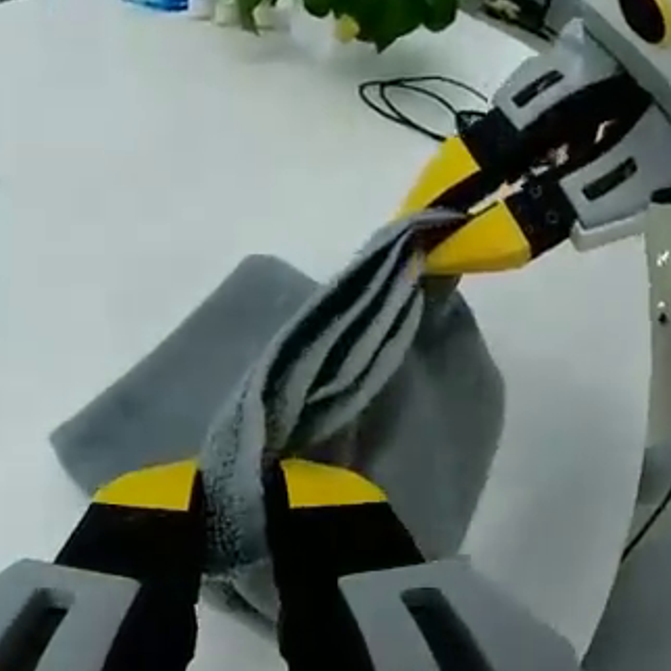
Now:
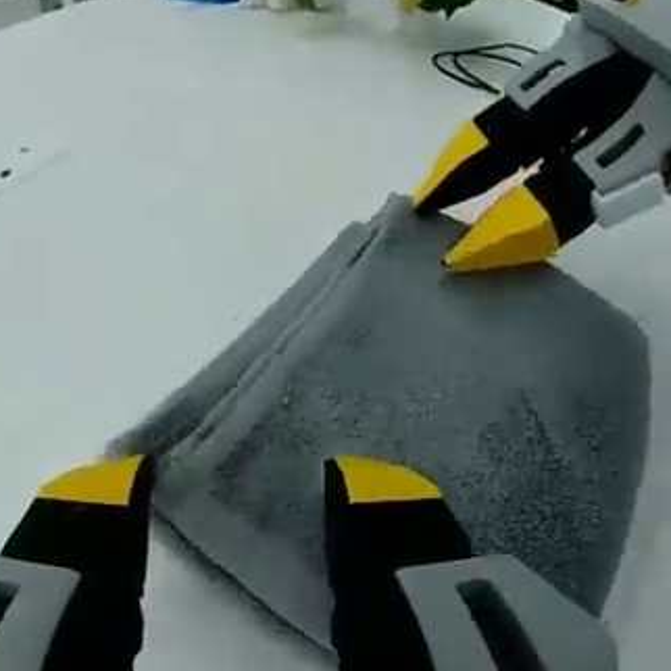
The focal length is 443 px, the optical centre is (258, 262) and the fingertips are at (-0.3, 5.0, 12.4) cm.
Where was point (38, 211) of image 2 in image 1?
out of view
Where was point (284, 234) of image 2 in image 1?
[204, 259]
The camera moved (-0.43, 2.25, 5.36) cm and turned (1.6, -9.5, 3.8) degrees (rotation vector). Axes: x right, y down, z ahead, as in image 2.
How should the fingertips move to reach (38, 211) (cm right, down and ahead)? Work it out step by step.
In image 1: out of view, so can't triangulate
Depth by eye ≈ 27.0 cm
Right of the camera ≈ -14.8 cm
Down from the camera ≈ -3.4 cm
Offset = (right, down, depth) - fingertips = (-14.8, -3.4, 27.0) - (-0.3, 5.0, 12.4) = (-14.5, -8.4, 14.6) cm
Between the fingers? no
